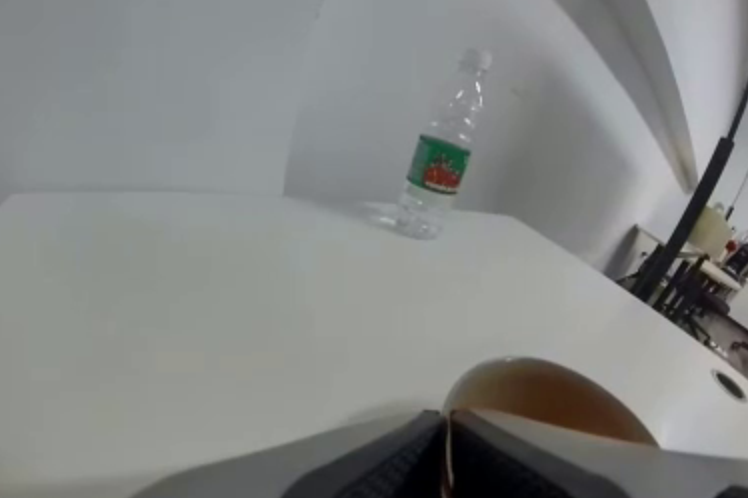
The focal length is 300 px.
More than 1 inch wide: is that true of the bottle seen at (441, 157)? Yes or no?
Yes.
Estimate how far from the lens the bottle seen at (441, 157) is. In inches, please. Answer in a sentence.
From the viewpoint of this photo, the bottle seen at (441, 157) is 12.2 inches away.
